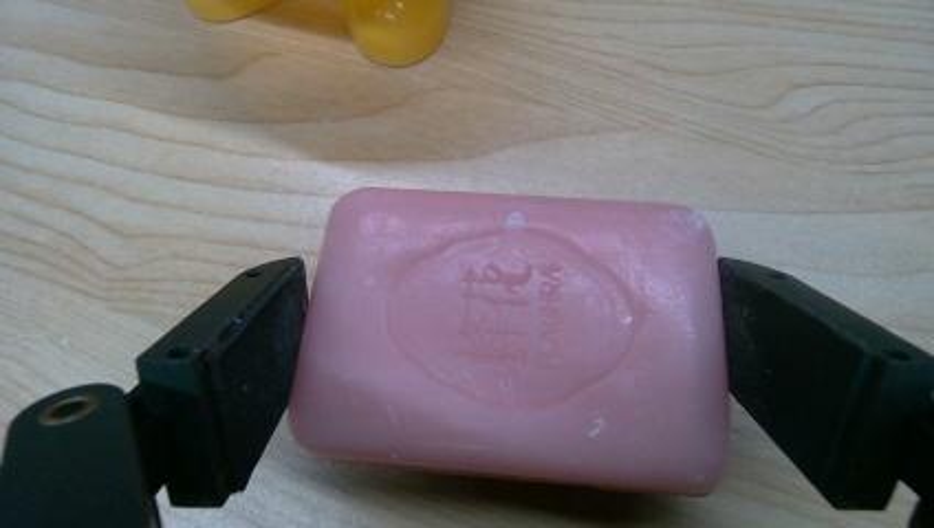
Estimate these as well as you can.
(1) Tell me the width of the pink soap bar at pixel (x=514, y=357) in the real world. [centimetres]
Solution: 4.6
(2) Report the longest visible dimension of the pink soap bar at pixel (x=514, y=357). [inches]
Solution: 2.7
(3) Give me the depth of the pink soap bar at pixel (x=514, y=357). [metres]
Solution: 0.076
